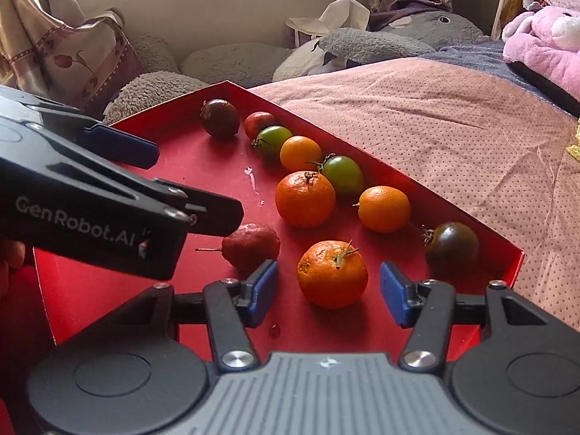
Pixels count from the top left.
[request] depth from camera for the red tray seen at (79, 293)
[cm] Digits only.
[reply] 15.4
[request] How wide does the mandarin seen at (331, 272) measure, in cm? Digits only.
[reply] 3.7
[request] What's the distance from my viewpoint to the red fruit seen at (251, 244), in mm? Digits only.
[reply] 170
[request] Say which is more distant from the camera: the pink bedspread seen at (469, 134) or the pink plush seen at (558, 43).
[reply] pink plush
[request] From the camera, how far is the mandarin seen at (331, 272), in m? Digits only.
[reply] 0.156
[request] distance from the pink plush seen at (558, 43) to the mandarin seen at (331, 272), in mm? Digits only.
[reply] 593
